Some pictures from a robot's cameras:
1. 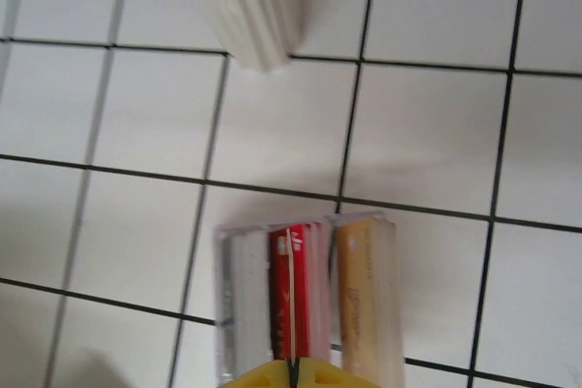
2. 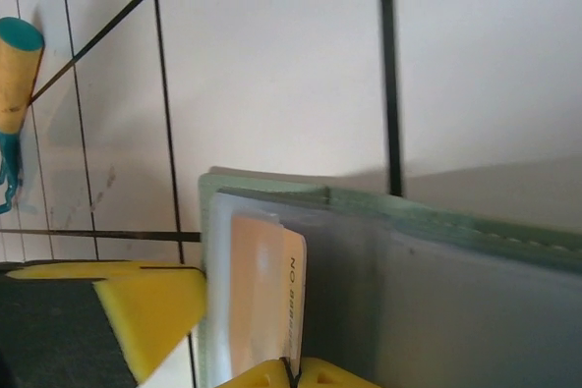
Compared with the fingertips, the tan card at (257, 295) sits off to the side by 0.011 metres to the left.
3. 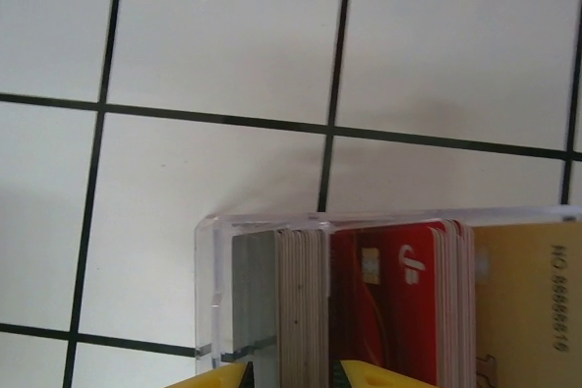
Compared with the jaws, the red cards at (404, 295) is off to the right.
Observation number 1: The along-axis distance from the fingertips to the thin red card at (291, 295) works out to 0.111 metres.
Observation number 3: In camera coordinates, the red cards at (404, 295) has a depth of 0.104 metres.
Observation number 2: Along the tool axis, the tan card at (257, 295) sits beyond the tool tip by 0.032 metres.
